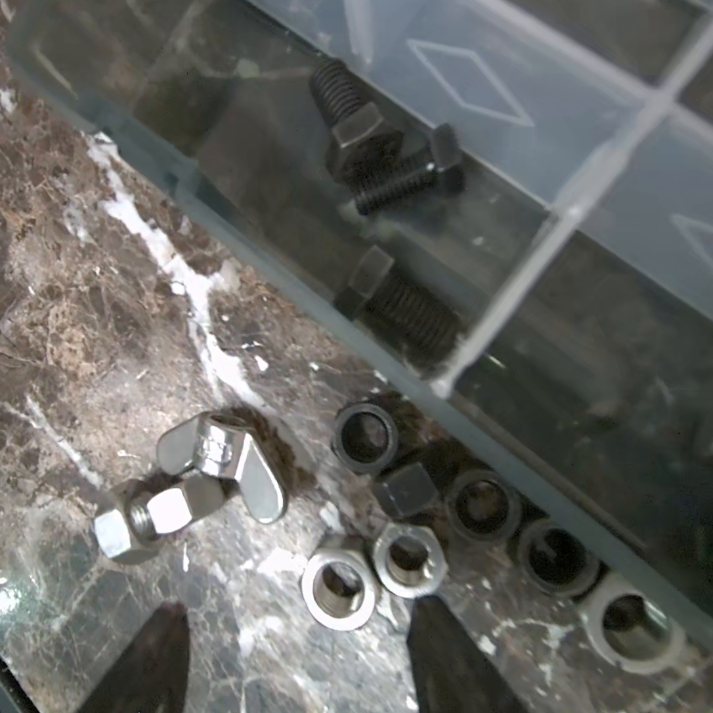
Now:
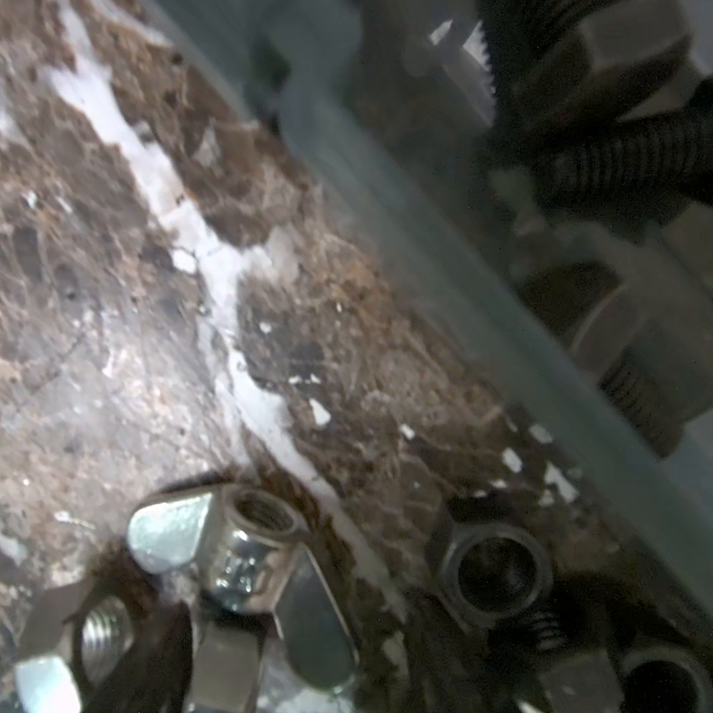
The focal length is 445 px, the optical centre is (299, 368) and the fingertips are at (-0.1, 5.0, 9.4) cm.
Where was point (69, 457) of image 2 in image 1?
[123, 415]
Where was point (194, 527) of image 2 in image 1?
[191, 438]
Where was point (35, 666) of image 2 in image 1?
[104, 518]
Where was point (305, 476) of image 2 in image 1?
[257, 405]
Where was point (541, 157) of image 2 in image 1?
[353, 193]
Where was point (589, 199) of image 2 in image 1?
[379, 209]
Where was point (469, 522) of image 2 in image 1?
[346, 408]
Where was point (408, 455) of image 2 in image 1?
[316, 381]
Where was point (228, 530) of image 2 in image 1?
[207, 432]
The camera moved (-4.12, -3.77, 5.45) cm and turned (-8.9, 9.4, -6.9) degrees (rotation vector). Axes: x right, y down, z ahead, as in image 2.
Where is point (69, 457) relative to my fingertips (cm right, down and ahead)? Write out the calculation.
In image 1: (123, 415)
Lens distortion: small
Without the rotation = (123, 415) rotated by (8.9, -9.4, 6.9) degrees = (31, 319)
Parallax in y = 319 - 457 = -138 px
Pixels from centre = 319 - 368 = -49 px
Depth = (focal length * move down - pixels from centre * move ahead) / parallax = (445 * (-3.77) - (-49) * 5.45) / (-138) = (-1677.65 - (-267.05)) / (-138) = -1410.6 / (-138) = 10.2 cm
Right of the camera = (x - centre x) * depth / focal length = (69 - 299) * 10.2 / 445 = -5.3 cm
Down from the camera = (y - centre y) * depth / focal length = (457 - 368) * 10.2 / 445 = 2.0 cm
Offset = (right, down, depth) - fingertips = (-5.3, 2.0, 10.2) - (-0.1, 5.0, 9.4) = (-5.2, -3.0, 0.8) cm
Is that point where the fingertips would close? no
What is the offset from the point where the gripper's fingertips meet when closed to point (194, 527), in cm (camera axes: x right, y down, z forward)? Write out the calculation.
In image 1: (191, 438)
Lens distortion: small
Without the rotation = (191, 438) rotated by (8.9, -9.4, 6.9) degrees = (107, 352)
Parallax in y = 352 - 527 = -175 px
Pixels from centre = 352 - 368 = -16 px
Depth = (focal length * move down - pixels from centre * move ahead) / parallax = (445 * (-3.77) - (-16) * 5.45) / (-175) = (-1677.65 - (-87.2)) / (-175) = -1590.45 / (-175) = 9.1 cm
Right of the camera ~ -2.2 cm
Down from the camera ~ 3.0 cm
Offset = (right, down, depth) - fingertips = (-2.2, 3.0, 9.1) - (-0.1, 5.0, 9.4) = (-2.1, -2.0, -0.3) cm
Is that point where the fingertips would close? no
